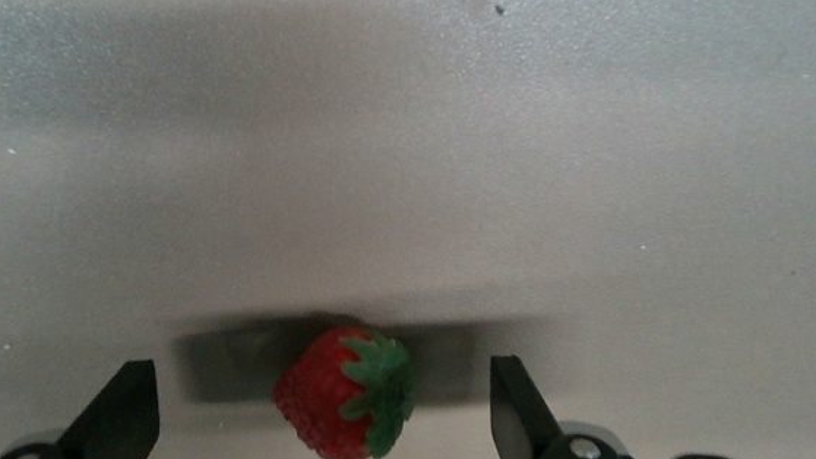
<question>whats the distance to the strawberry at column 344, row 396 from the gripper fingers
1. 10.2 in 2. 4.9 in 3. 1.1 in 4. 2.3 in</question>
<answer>3</answer>
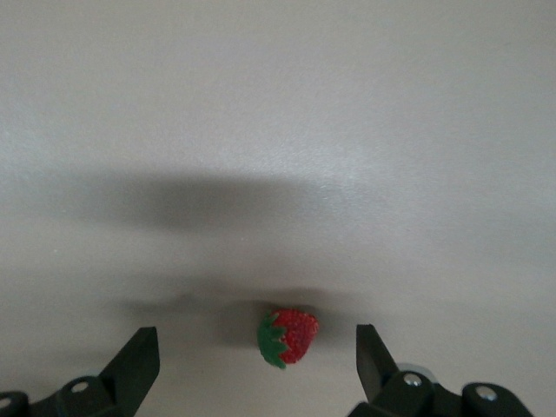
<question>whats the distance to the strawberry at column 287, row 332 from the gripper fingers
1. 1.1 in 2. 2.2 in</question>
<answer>1</answer>
